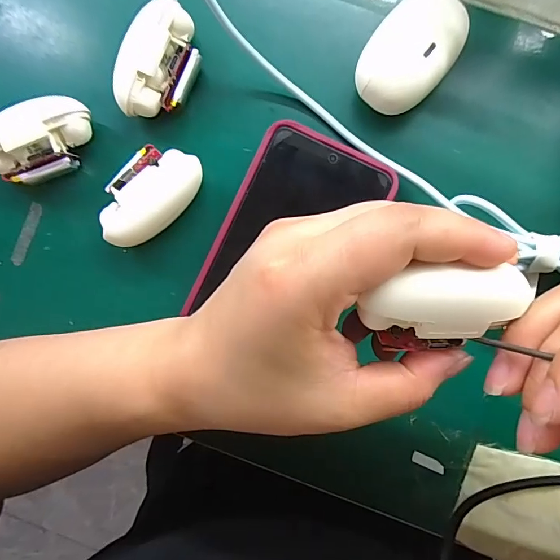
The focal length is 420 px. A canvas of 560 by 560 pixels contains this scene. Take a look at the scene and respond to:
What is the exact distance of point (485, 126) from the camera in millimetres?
242

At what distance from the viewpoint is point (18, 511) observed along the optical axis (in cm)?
97.6

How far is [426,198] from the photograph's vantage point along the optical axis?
0.231 m

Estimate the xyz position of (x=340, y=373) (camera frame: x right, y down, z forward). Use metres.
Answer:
(0.021, 0.033, 0.143)

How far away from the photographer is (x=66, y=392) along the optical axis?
0.180 meters

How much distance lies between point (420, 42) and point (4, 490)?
318mm

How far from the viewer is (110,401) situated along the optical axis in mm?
169

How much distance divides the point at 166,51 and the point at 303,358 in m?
0.195

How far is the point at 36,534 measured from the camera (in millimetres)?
1011

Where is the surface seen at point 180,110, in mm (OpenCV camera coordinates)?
(-59, -101, 258)

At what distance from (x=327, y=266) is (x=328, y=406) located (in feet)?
0.170

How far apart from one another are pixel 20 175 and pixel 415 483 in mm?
287

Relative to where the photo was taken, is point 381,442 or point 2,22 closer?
point 381,442

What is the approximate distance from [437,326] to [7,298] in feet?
0.835

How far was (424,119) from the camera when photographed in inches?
9.70

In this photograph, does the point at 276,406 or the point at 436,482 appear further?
the point at 436,482

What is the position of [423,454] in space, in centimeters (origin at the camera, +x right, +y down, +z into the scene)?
(8.5, 10.4, 23.9)

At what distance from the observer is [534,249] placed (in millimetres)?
213

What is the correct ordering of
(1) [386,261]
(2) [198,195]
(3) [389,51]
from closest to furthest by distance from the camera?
1. (1) [386,261]
2. (3) [389,51]
3. (2) [198,195]

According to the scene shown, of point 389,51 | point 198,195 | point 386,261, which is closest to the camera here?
point 386,261

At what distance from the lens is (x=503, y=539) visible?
23.1 centimetres

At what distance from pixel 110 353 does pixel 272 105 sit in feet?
0.548
